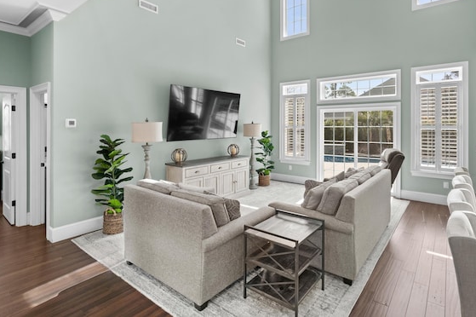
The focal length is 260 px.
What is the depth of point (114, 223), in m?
3.627
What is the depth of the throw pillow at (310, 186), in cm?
315.4
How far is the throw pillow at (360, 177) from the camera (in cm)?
312.3
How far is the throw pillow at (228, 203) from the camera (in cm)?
244.7
